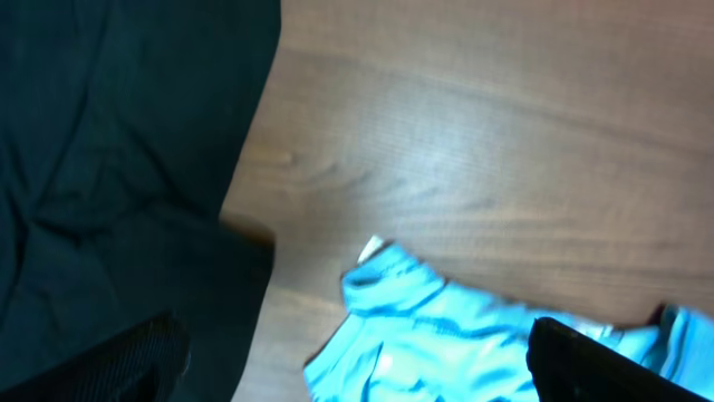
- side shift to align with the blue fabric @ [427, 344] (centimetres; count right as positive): 6.6
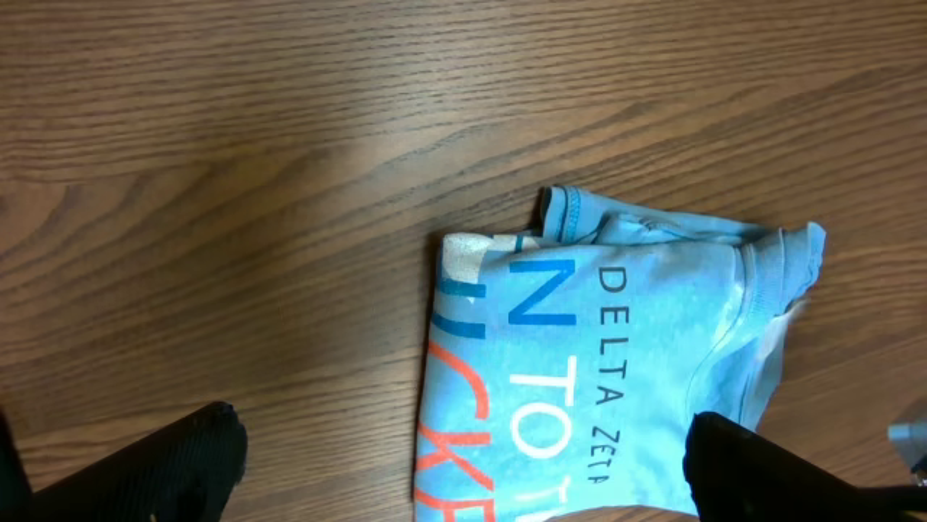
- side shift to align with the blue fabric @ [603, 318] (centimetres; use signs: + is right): 7.1
